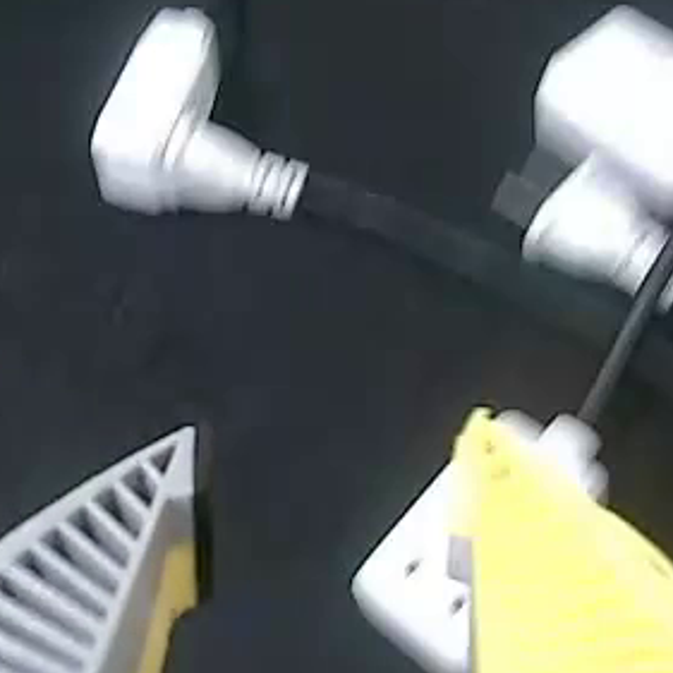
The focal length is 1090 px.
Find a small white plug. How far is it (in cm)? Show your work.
Position in the image: (164, 159)
Endpoints: (196, 209), (203, 15)
Apparent span = sqrt((203 - 196)^2 + (209 - 15)^2) = 194 px
True span ≈ 5.6 cm
Depth = focal length * true span / apparent span = 1090 * 5.6 / 194 = 31.5 cm
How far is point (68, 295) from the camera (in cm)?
29.3
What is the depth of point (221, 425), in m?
0.265
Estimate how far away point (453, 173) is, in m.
0.290
